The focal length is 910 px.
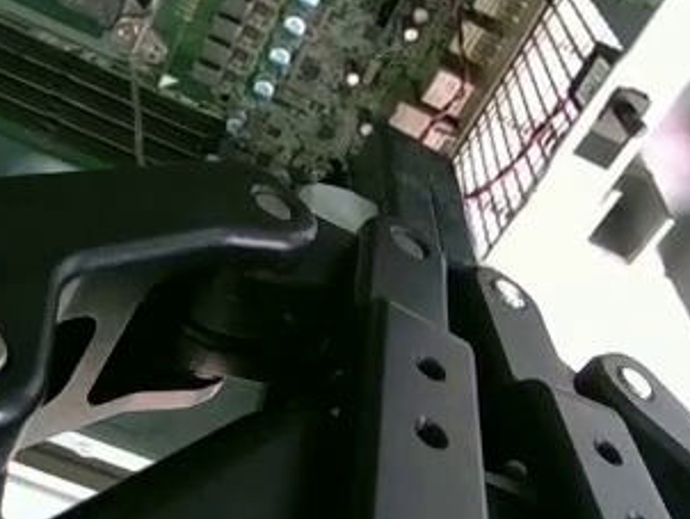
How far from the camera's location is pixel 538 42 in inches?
11.76

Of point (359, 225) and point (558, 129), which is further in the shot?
point (558, 129)

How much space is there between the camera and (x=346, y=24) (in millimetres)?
345

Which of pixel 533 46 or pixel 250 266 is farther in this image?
pixel 533 46

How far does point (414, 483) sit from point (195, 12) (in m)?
0.298

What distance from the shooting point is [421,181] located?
14.7 centimetres

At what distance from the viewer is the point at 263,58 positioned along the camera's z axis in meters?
0.353

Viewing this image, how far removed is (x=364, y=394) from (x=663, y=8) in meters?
0.139

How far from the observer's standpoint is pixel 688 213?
404mm

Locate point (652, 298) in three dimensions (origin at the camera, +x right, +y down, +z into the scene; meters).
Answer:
(0.146, 0.018, 0.435)

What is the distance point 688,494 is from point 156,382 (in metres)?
0.063

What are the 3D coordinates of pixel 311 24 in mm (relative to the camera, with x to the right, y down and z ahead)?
(-13, -90, 345)

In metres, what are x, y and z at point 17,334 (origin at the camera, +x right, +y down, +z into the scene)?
(-0.028, 0.006, 0.076)

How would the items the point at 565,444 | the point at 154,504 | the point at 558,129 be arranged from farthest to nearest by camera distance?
the point at 558,129 > the point at 565,444 > the point at 154,504

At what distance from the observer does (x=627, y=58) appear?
0.641 ft

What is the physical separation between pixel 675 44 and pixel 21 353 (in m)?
0.163

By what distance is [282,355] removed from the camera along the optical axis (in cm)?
11.2

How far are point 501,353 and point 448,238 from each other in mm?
29

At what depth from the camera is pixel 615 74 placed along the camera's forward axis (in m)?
0.198

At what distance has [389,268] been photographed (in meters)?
0.114

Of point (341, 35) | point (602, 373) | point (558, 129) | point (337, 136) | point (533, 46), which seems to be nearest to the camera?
point (602, 373)

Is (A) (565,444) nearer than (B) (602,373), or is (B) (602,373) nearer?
(A) (565,444)

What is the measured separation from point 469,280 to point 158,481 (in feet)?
0.214
